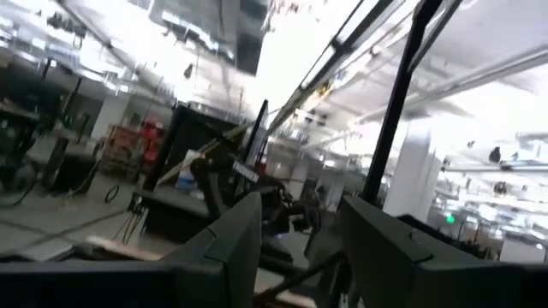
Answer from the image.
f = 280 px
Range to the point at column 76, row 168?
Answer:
3.43 m or so.
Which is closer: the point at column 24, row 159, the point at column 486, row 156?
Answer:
The closer one is the point at column 24, row 159.
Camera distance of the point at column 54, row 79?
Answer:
The camera is 3.63 m from the point at column 54, row 79.
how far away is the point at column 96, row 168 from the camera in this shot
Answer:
I'd estimate 3.75 m.
